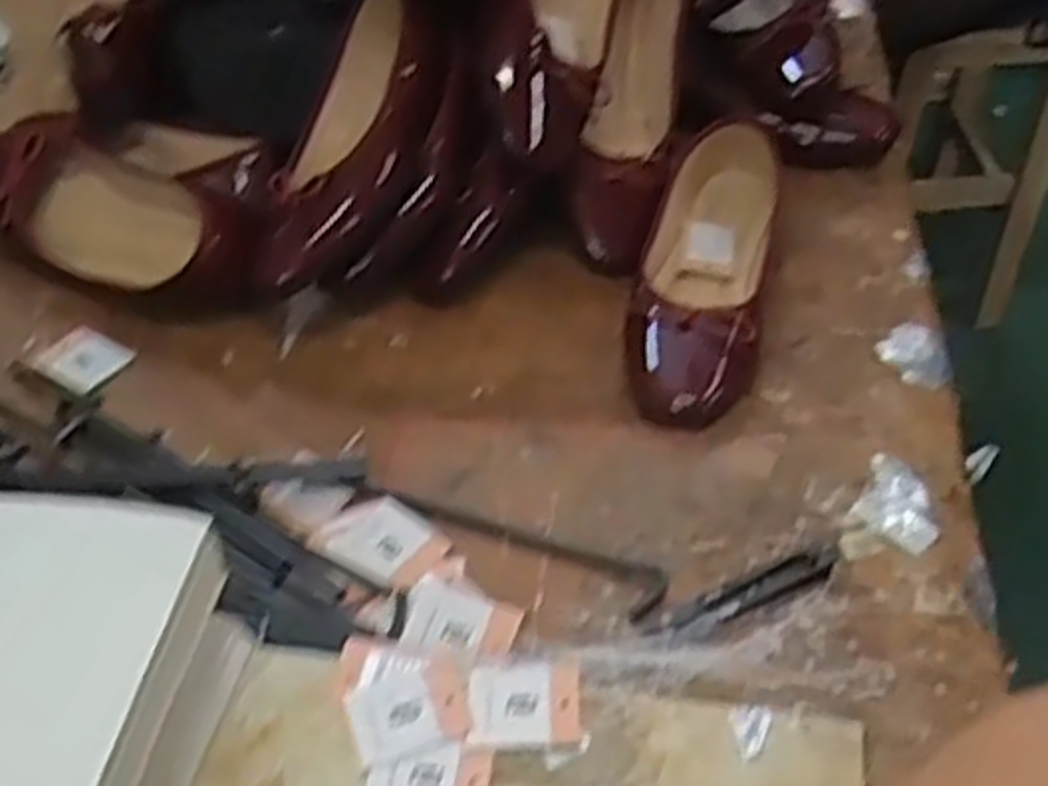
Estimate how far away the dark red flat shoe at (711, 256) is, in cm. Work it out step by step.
Edge pixels: (719, 122), (680, 428)
True span across the view: about 19.0 cm
Span in pixels = sqrt((719 - 680)^2 + (428 - 122)^2) = 308 px
Focal length: about 1120 px
Distance = focal length * true span / span in pixels = 1120 * 19.0 / 308 = 69.1 cm
